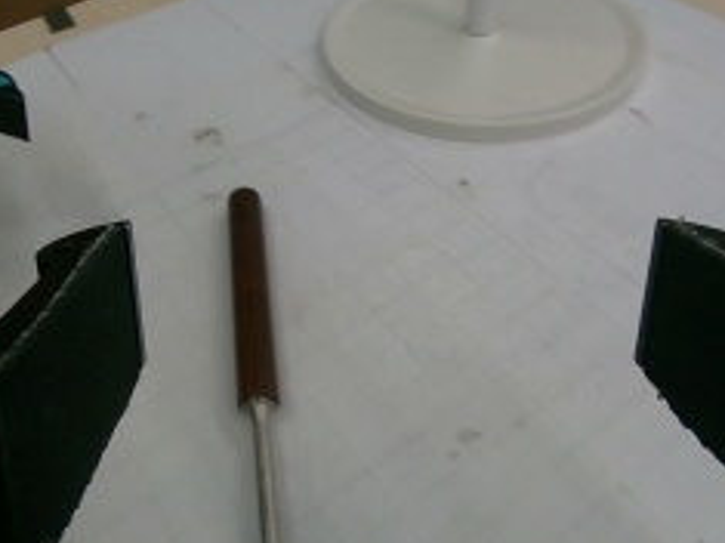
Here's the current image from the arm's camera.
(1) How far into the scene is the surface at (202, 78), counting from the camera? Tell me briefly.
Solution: The scene depth at the surface at (202, 78) is 443 mm.
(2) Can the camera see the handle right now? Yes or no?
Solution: yes
